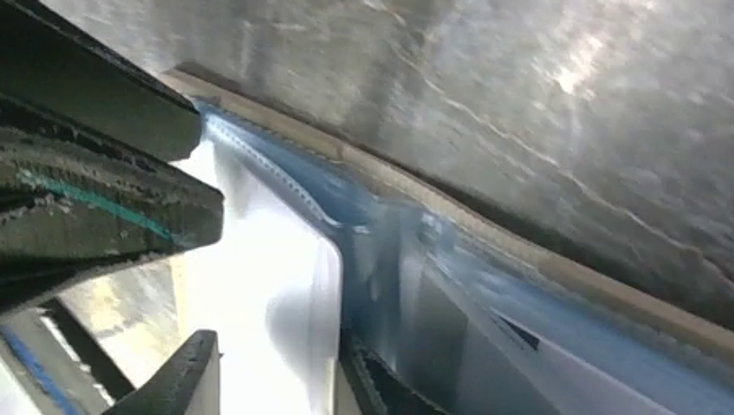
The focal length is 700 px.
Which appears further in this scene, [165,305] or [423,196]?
[165,305]

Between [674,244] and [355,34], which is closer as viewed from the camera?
[674,244]

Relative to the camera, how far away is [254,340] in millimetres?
165

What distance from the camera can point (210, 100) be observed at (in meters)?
0.155

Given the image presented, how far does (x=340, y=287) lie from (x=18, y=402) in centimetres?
40.2

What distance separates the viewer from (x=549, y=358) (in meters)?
0.109

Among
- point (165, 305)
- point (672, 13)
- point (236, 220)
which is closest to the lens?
point (672, 13)

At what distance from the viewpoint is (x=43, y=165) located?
10.3 cm

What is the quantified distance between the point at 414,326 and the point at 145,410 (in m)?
0.052

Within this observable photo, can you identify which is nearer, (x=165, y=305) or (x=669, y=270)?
(x=669, y=270)

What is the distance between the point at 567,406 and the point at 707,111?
1.83 inches

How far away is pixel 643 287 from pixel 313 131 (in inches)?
2.53

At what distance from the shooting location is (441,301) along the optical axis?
121mm

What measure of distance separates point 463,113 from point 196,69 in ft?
0.229

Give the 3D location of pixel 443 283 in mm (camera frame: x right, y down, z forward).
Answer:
(13, 13, 120)

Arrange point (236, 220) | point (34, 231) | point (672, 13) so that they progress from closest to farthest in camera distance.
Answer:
point (672, 13), point (34, 231), point (236, 220)

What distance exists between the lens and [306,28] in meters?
0.126

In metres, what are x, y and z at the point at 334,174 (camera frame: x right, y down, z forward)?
(-0.006, -0.006, 0.132)

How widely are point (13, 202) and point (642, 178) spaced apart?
92 millimetres

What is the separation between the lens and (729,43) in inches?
3.26

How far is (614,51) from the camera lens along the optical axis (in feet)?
0.300

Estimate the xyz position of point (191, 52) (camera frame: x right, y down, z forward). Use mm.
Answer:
(-39, -34, 153)

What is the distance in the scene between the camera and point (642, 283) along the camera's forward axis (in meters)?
0.101
